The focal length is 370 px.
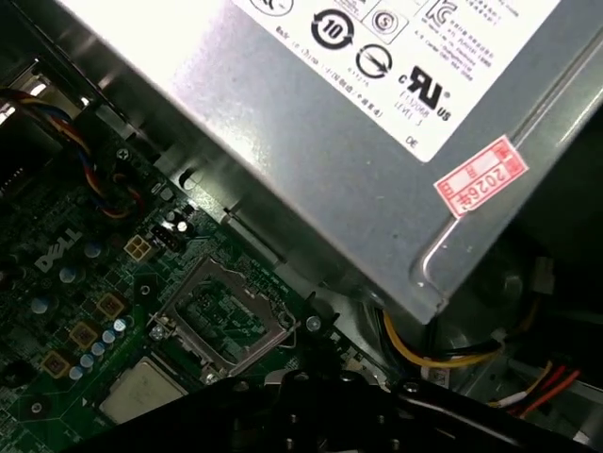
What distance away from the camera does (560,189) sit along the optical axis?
15.8 cm

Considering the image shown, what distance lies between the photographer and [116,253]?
190 mm

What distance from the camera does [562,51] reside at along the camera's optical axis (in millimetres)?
62

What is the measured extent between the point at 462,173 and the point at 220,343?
162 mm

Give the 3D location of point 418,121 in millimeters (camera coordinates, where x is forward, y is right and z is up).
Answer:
(59, 19, 18)

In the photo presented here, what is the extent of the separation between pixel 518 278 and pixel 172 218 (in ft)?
0.650

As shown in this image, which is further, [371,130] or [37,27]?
[37,27]

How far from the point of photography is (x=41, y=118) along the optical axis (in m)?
0.164

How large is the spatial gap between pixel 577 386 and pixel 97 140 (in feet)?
0.834

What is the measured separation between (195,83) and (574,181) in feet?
0.516

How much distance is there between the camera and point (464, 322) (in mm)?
214

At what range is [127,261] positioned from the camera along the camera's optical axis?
0.626ft

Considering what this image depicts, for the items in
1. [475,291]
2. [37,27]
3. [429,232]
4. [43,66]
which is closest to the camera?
[429,232]

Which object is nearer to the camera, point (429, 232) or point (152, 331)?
point (429, 232)

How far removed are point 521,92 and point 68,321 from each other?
8.18 inches

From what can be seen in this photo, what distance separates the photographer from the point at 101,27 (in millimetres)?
56

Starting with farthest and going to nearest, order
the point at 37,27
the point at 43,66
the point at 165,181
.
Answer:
the point at 165,181 → the point at 43,66 → the point at 37,27

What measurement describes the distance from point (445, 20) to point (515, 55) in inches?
0.52

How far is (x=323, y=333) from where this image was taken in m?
0.195

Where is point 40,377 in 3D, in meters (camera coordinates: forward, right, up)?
(0.182, -0.128, -0.071)

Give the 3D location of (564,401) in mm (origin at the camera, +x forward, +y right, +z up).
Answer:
(207, 149, -94)

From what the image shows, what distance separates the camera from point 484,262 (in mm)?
218

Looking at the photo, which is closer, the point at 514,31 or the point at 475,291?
the point at 514,31
